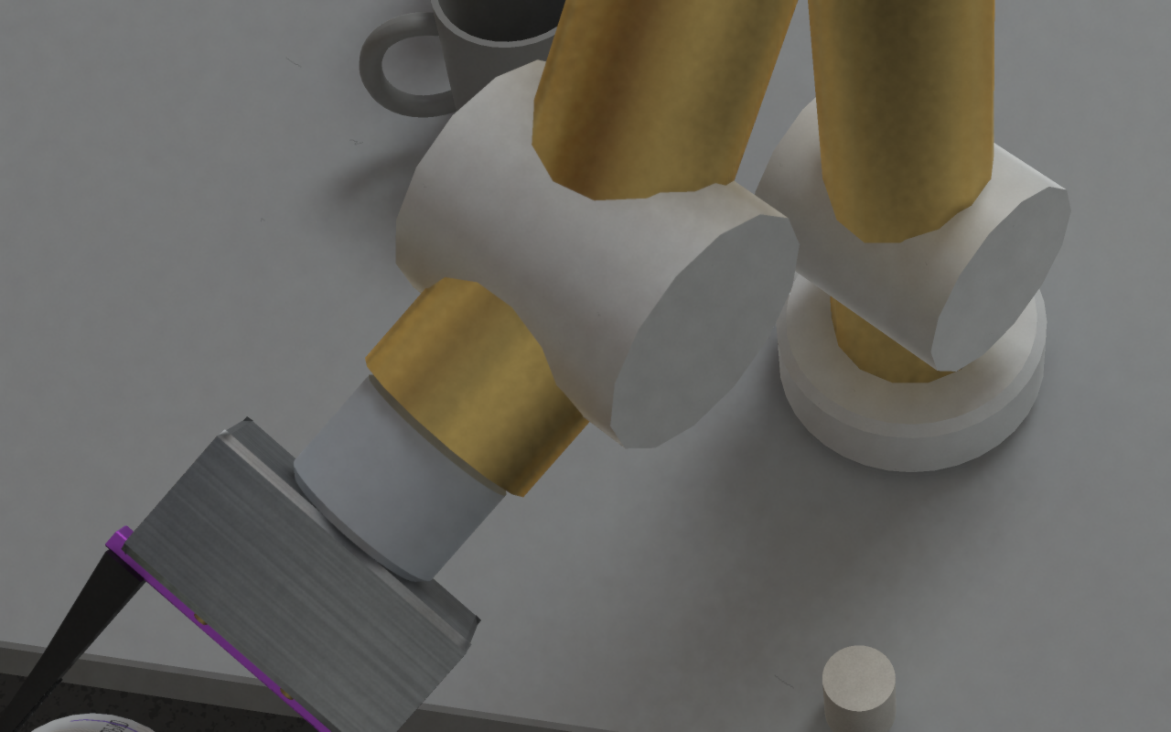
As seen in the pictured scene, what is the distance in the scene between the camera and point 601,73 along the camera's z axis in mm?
810

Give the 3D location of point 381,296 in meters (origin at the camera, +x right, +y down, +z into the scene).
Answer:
(-0.087, -0.030, 1.223)

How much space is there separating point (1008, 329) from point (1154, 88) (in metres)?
0.165

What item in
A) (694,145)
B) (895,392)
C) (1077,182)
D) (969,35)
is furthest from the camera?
(1077,182)

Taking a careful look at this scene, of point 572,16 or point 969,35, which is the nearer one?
point 572,16

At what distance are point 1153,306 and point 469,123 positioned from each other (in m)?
0.438

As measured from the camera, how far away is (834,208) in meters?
1.059

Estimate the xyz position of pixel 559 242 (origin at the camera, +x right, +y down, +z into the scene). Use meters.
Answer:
(-0.007, -0.035, 0.819)

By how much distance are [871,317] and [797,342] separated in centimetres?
7.3

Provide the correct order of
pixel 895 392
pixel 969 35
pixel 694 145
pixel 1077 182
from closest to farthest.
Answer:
pixel 694 145, pixel 969 35, pixel 895 392, pixel 1077 182

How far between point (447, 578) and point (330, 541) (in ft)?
1.011

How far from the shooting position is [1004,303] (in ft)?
3.571

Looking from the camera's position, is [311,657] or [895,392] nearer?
[311,657]

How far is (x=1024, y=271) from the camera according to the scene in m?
1.085

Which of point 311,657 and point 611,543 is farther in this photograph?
point 611,543

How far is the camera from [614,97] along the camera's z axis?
80.9cm

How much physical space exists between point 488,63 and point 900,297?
0.735ft

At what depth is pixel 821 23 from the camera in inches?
37.89

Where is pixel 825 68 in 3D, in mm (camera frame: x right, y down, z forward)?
(83, -103, 983)

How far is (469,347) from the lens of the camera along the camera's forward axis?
0.832 m

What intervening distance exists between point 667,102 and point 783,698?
364mm

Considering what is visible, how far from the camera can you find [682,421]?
0.862 m

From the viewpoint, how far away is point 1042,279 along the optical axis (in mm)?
1105
